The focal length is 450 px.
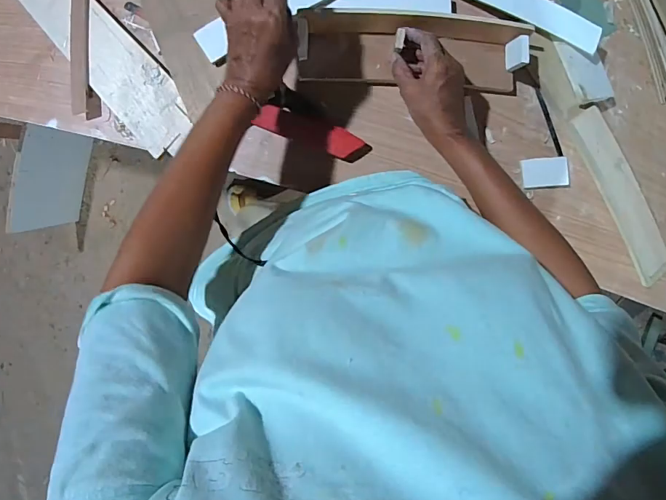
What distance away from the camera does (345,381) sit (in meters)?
0.213

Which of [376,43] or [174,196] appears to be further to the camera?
[376,43]

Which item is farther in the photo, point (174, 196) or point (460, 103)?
point (460, 103)

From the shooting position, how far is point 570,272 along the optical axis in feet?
1.139

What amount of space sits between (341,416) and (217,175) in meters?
0.244

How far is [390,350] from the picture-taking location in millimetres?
231

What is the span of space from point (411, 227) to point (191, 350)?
17.3 cm

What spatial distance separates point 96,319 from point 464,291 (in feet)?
0.792

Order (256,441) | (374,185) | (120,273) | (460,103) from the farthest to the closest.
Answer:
(374,185), (460,103), (120,273), (256,441)

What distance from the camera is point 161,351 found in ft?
0.838

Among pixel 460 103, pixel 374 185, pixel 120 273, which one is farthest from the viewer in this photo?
pixel 374 185

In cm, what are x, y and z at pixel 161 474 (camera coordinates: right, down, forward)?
(-8.5, 10.9, 18.8)

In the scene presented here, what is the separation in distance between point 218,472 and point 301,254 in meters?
0.155

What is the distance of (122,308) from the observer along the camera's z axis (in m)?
0.275

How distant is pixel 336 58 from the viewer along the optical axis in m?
0.480

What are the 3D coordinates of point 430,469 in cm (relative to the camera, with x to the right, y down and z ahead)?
(4.3, 9.6, 17.7)

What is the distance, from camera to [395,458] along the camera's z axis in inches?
7.20

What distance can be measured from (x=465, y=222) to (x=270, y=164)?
0.891ft

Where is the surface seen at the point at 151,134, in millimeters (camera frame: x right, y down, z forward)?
(-218, -139, 496)

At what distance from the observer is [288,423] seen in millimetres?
208

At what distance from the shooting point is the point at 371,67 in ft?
1.576

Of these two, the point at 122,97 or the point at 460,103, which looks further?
the point at 122,97

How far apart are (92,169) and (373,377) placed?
137.8cm
